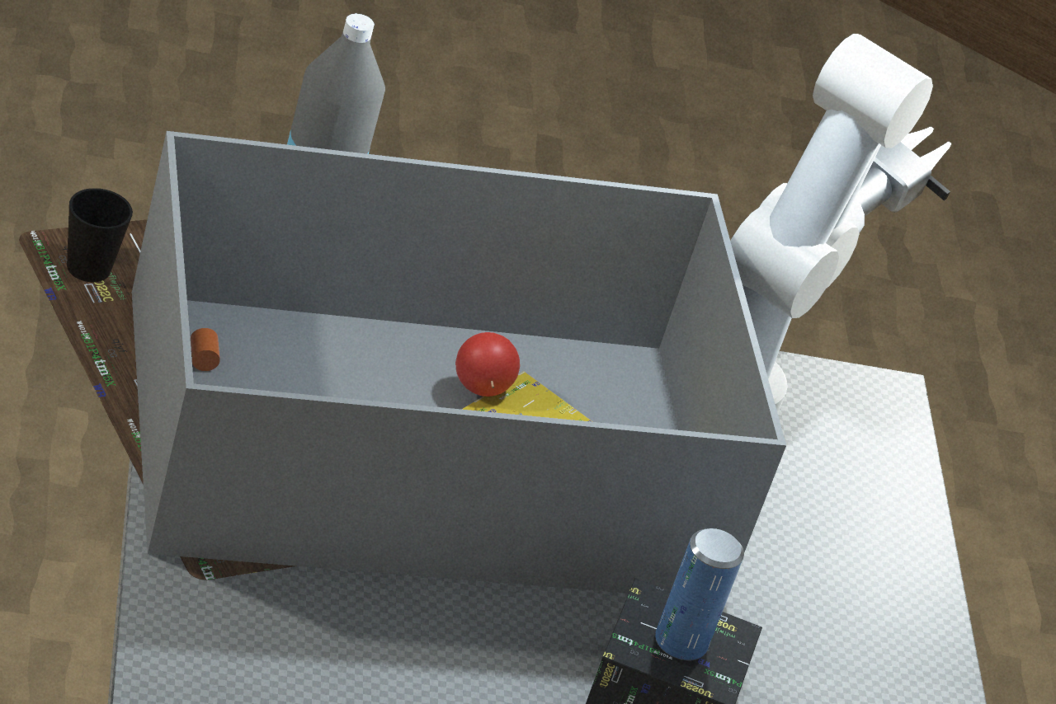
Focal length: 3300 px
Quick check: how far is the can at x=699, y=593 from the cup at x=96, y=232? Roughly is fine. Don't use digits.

Eighty centimetres

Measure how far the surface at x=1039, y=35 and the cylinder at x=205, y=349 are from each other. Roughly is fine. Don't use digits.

Two hundred ninety-five centimetres

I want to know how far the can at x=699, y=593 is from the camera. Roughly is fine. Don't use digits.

Three hundred twelve centimetres

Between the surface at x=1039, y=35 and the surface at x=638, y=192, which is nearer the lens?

The surface at x=638, y=192

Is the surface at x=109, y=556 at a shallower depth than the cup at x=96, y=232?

No

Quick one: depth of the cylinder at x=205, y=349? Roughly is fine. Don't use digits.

Three hundred forty-five centimetres

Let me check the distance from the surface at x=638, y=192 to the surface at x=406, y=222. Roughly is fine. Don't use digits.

Twenty-five centimetres

